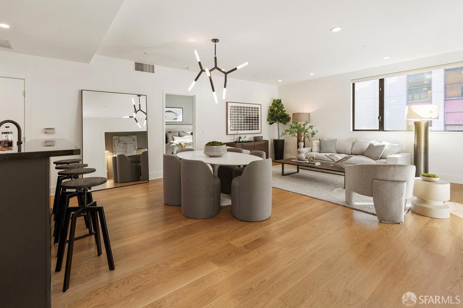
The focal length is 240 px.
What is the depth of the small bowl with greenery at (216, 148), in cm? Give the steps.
Edges: (204, 148), (226, 148)
True size: about 33.3 cm
Apparent size = 226 - 204 = 22 px
Depth = focal length * true size / apparent size = 240 * 33.3 / 22 = 363.3 cm
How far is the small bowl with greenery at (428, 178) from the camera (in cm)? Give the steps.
Edges: (420, 176), (439, 178)
True size: about 24.5 cm
Apparent size = sqrt((439 - 420)^2 + (178 - 176)^2) = 19 px
Depth = focal length * true size / apparent size = 240 * 24.5 / 19 = 309.5 cm
